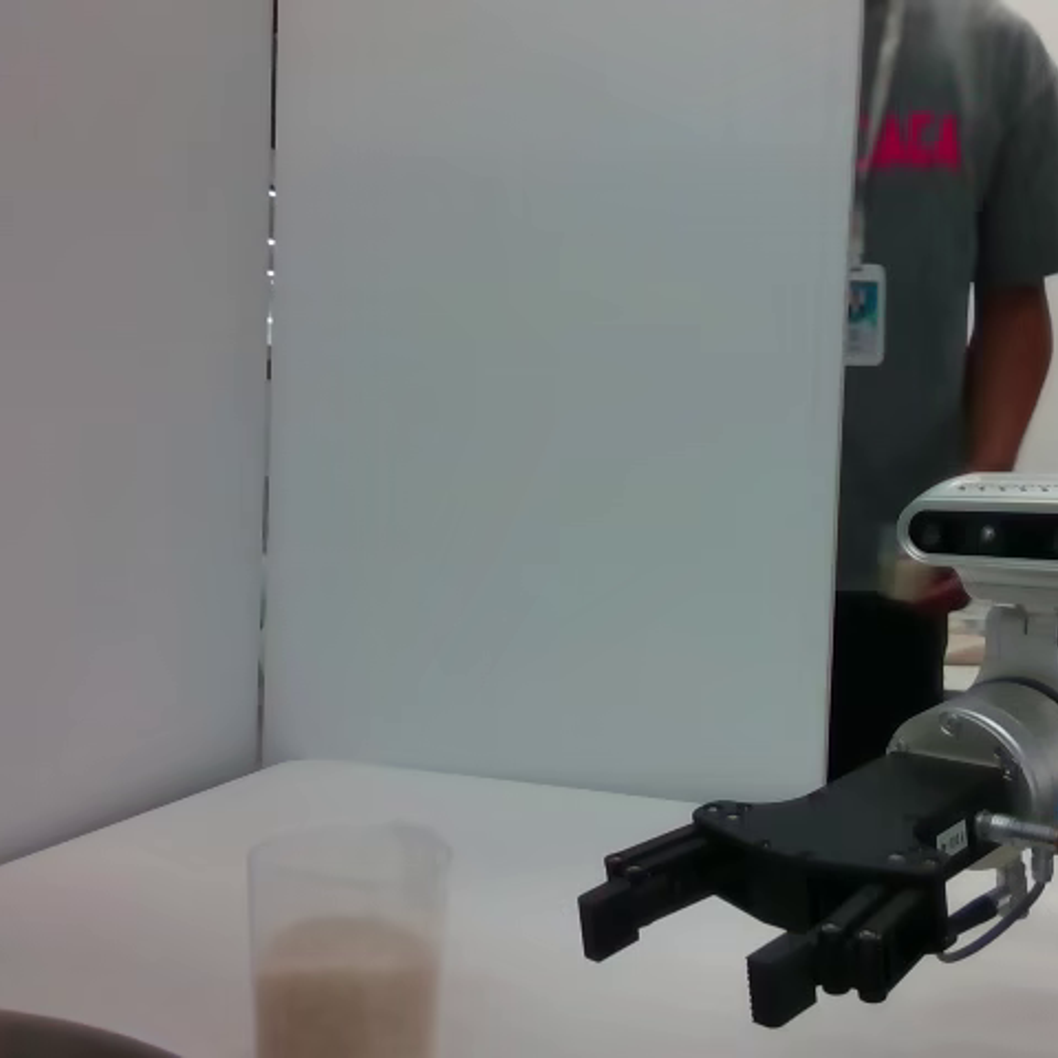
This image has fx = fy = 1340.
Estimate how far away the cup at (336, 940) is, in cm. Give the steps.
Actual size ≈ 6.1 cm
Endpoints: (252, 940), (441, 940)
Size in pixels = 441 - 252 = 189 px
Distance = focal length · actual size / size in pixels = 1340 · 6.1 / 189 = 43.2 cm
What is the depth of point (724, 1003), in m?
0.533
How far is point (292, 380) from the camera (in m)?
0.919
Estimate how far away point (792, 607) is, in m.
0.824
